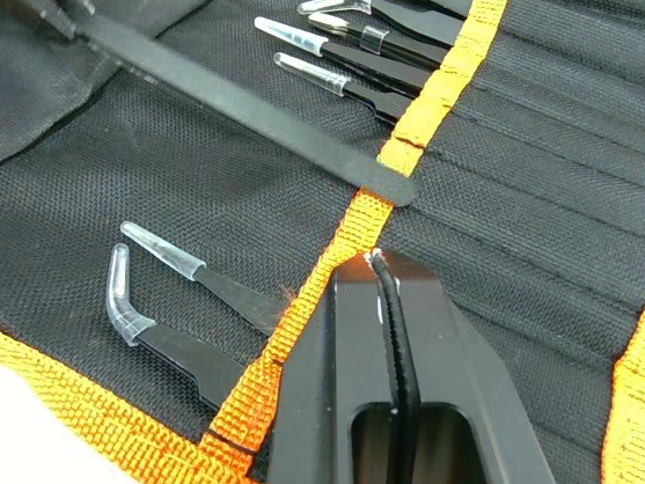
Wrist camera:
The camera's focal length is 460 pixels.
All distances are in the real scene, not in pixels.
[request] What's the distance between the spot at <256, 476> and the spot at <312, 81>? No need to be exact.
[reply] 0.11m
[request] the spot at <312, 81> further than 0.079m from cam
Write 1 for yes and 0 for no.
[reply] 1
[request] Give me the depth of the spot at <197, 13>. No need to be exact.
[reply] 0.15m
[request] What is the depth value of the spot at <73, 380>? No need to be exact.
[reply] 0.09m
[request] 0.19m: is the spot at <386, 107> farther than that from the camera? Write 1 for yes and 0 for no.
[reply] 0
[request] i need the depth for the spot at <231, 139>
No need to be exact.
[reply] 0.12m
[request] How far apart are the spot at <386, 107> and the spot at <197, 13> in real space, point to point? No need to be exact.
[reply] 0.07m
